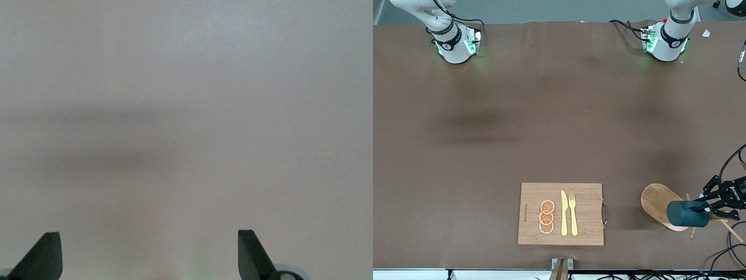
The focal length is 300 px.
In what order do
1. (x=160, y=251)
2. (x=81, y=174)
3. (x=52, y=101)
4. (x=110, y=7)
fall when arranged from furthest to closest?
(x=160, y=251), (x=81, y=174), (x=52, y=101), (x=110, y=7)

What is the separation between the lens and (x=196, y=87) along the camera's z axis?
23.35 inches

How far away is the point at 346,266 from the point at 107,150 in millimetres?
591

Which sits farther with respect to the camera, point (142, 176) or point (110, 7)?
point (142, 176)

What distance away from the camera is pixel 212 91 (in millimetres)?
596

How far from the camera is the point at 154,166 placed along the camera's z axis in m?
0.631

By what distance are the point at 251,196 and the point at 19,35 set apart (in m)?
0.574

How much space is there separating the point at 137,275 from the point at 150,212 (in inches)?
6.39

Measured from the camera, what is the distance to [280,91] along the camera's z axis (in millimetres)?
600

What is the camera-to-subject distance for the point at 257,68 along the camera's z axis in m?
0.587

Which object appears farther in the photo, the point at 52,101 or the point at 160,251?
the point at 160,251

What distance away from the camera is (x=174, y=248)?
680 mm

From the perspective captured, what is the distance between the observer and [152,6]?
21.75 inches

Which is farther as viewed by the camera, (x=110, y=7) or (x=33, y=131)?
(x=33, y=131)

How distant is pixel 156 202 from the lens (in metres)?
0.651

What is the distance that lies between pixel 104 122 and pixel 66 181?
0.159 m

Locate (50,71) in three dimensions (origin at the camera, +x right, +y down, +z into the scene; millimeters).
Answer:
(-272, -136, 576)

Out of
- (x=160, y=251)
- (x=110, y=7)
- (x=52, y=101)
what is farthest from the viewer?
(x=160, y=251)

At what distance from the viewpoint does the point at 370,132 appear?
2.051ft

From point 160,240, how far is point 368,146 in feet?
1.584

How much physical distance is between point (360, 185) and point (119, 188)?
0.511 meters

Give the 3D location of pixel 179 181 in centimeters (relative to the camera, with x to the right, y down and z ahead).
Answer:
(-1.6, 8.8, 64.1)

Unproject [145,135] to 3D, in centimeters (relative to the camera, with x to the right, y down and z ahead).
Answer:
(-8.5, -1.0, 61.4)
